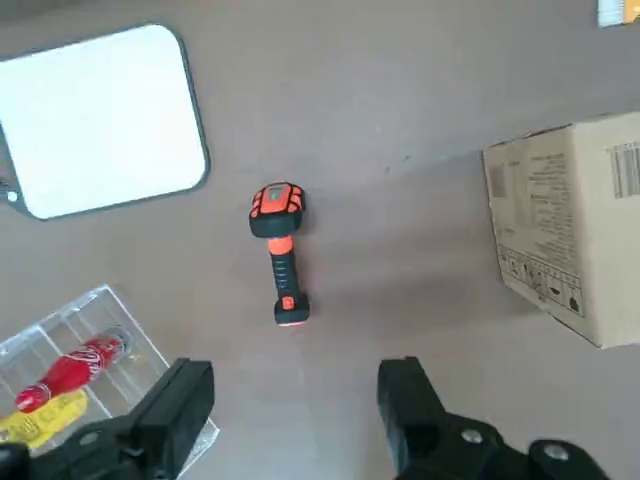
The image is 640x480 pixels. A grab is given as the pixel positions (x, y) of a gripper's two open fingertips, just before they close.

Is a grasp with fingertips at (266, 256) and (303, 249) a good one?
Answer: Yes

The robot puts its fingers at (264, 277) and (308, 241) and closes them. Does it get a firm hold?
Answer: Yes

